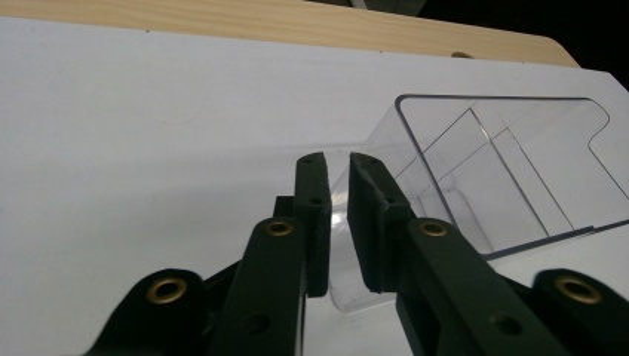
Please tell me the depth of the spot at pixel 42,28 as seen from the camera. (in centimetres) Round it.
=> ~21cm.
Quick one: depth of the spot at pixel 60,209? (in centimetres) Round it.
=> ~16cm.
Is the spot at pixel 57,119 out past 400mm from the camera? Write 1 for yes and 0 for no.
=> 0
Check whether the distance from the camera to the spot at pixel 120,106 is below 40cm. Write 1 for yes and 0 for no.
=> 1
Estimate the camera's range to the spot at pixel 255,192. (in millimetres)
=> ~196mm.
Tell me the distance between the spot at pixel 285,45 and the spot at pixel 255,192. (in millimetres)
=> ~143mm.
